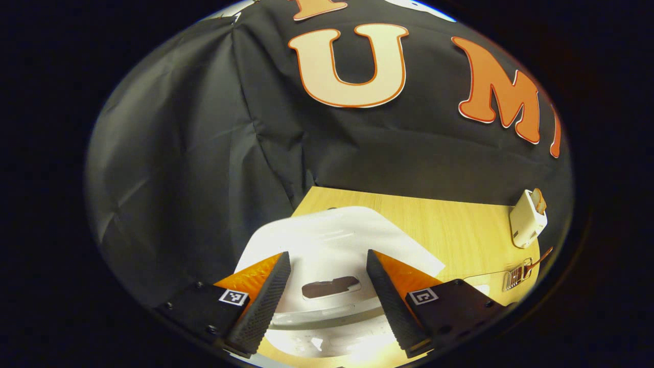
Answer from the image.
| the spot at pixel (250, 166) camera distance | 46.4 centimeters |
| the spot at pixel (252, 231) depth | 51.1 centimeters |
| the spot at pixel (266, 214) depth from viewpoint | 53.2 centimeters |
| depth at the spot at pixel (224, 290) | 6.6 centimeters |
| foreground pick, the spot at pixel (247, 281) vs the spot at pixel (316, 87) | the spot at pixel (247, 281) |
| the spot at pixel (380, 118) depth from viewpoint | 26.0 centimeters |
